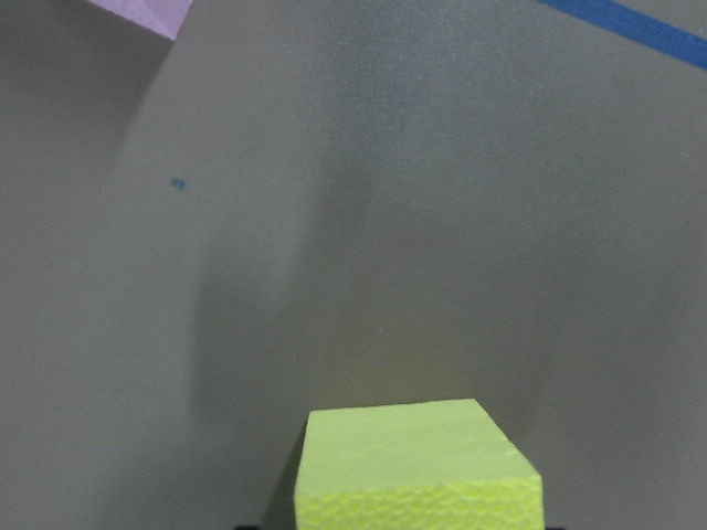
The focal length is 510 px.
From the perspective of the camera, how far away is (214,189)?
0.183m

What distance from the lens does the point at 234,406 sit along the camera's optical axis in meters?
0.188

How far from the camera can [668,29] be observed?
182 millimetres

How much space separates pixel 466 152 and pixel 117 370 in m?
0.149

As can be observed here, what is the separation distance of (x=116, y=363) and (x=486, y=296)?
137mm

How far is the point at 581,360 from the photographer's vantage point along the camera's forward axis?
0.618ft

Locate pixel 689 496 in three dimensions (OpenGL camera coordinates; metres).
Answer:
(0.127, -0.089, -0.192)

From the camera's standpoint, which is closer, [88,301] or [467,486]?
[467,486]

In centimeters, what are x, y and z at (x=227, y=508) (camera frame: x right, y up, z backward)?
(-4.7, -9.1, -19.0)

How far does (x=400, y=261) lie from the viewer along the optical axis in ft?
0.609

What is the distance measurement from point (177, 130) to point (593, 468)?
0.197 m

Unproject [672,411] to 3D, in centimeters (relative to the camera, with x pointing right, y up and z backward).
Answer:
(11.9, -5.6, -19.0)

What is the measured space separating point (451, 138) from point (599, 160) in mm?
54

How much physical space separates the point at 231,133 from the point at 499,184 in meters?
0.098

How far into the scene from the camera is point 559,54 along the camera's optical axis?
0.182 m

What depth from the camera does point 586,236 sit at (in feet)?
0.610

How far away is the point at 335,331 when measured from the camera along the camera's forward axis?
18.7 cm

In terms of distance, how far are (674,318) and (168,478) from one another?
0.196 meters

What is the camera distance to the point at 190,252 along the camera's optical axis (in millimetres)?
184
